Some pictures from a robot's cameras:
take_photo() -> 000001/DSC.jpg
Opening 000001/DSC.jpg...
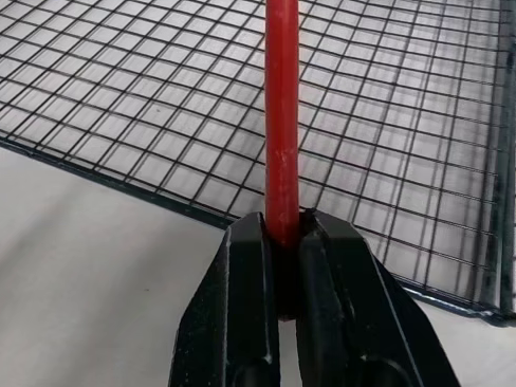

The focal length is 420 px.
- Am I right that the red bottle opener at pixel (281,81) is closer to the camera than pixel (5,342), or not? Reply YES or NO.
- YES
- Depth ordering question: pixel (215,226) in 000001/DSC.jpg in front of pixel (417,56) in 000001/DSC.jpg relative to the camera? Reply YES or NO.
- YES
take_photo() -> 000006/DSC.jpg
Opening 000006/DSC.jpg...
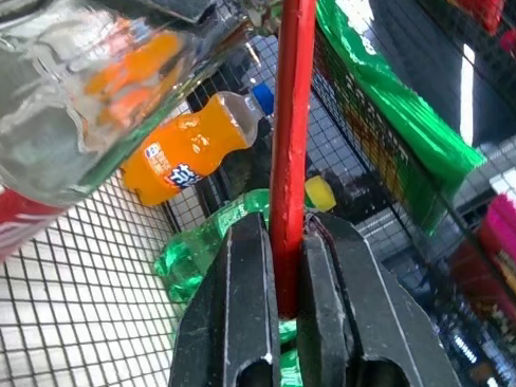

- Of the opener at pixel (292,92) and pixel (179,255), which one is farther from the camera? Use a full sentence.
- Seen from the camera, of pixel (179,255) and the opener at pixel (292,92) the further one is pixel (179,255).
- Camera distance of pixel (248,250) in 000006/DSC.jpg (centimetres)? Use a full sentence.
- Measured from the camera, pixel (248,250) in 000006/DSC.jpg is 7.7 cm away.
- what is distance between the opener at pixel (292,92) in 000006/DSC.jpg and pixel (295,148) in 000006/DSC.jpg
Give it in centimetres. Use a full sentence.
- Measured in 3D, the distance from the opener at pixel (292,92) in 000006/DSC.jpg to pixel (295,148) in 000006/DSC.jpg is 1.0 cm.
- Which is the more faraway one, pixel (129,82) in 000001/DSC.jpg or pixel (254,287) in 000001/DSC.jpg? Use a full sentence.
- When pixel (129,82) in 000001/DSC.jpg and pixel (254,287) in 000001/DSC.jpg are compared by camera distance, the farther is pixel (129,82) in 000001/DSC.jpg.
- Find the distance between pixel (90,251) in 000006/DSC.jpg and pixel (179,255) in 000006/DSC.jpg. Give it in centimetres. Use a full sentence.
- The real-world distance between pixel (90,251) in 000006/DSC.jpg and pixel (179,255) in 000006/DSC.jpg is approximately 9.6 cm.
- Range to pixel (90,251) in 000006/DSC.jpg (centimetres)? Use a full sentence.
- Looking through the camera, pixel (90,251) in 000006/DSC.jpg is about 27.1 cm away.
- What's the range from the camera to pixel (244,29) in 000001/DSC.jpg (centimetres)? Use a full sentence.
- The range from the camera to pixel (244,29) in 000001/DSC.jpg is 21.2 cm.
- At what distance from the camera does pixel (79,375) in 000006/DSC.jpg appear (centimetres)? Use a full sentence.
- By my estimate, pixel (79,375) in 000006/DSC.jpg is 20.7 cm from the camera.
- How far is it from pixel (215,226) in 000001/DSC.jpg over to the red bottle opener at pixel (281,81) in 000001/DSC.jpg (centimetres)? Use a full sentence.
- A string stretched from pixel (215,226) in 000001/DSC.jpg to the red bottle opener at pixel (281,81) in 000001/DSC.jpg would measure 7.7 cm.
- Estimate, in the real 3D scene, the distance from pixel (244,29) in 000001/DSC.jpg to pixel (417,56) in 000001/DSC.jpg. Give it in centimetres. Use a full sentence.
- Pixel (244,29) in 000001/DSC.jpg and pixel (417,56) in 000001/DSC.jpg sit about 8.7 cm from each other.
